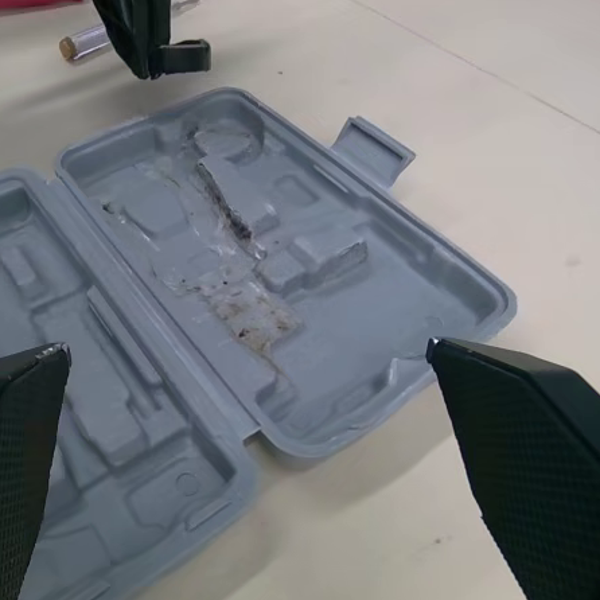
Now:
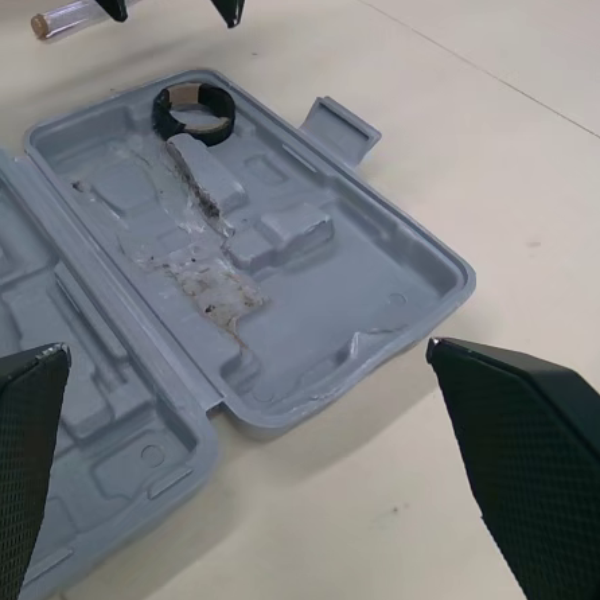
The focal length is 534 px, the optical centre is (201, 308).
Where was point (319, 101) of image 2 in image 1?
[350, 121]
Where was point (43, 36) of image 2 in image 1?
[71, 59]
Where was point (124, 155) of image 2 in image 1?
[154, 176]
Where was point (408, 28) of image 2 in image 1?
[436, 45]
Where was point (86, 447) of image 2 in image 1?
[121, 475]
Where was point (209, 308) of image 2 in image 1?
[242, 333]
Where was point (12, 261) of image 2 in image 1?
[45, 284]
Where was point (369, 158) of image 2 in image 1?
[403, 178]
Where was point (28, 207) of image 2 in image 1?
[60, 230]
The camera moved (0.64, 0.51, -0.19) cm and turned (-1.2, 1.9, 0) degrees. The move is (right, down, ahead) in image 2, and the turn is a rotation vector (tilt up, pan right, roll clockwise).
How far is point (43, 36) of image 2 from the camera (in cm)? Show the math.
In image 1: (71, 59)
Lens distortion: small
With the camera's turn undone = (71, 59) rotated by (1.2, -1.9, 0) degrees = (51, 43)
Parallax in x = 51 - 43 = 8 px, too small to triangulate
Estimated depth: about 36.4 cm
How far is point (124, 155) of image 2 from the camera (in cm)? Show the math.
In image 1: (154, 176)
Lens distortion: small
With the camera's turn undone = (154, 176) rotated by (1.2, -1.9, 0) degrees = (136, 164)
Parallax in x = 136 - 124 = 12 px
Pixels from centre = 136 - 201 = -65 px
Depth = (focal length * move right - pixels from centre * move ahead) / parallax = (534 * 0.64 - (-65) * (-0.19)) / 12 = (341.76 - 12.35) / 12 = 329.41 / 12 = 27.5 cm
